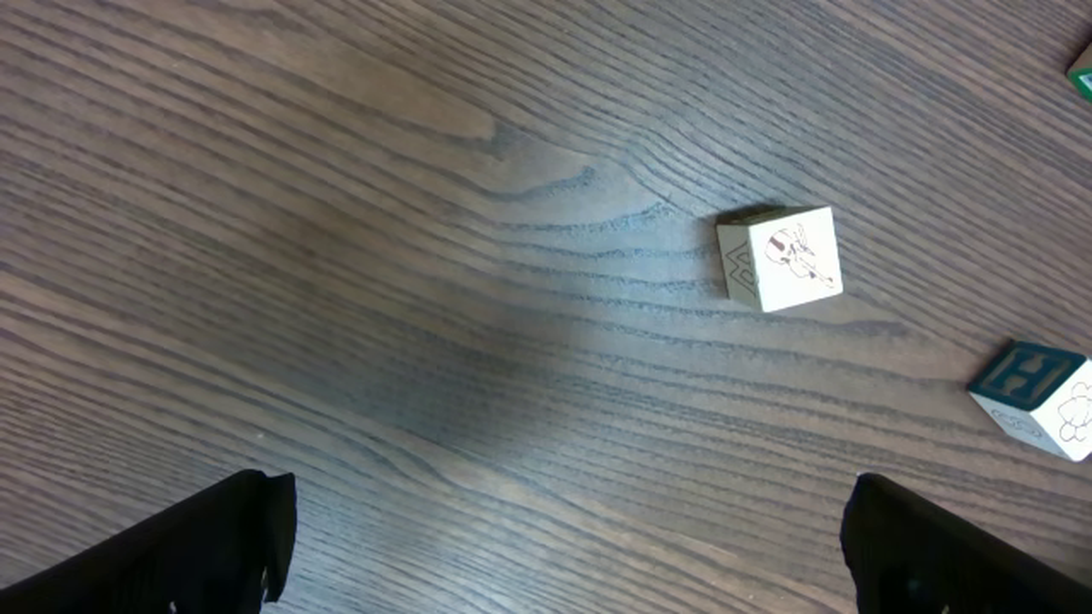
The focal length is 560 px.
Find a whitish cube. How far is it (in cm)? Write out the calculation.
Pixel: (780, 258)
Endpoints: (719, 267), (837, 249)
Size in the image = √((837 - 719)² + (267 - 249)²) = 119 px
Actual size ≈ 4.2 cm
Distance = focal length · actual size / size in the image = 560 · 4.2 / 119 = 19.8 cm
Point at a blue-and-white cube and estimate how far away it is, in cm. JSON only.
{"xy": [1036, 393], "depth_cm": 21.2}
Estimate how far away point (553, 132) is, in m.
0.205
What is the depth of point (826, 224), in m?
0.188
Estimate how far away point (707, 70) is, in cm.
20.7
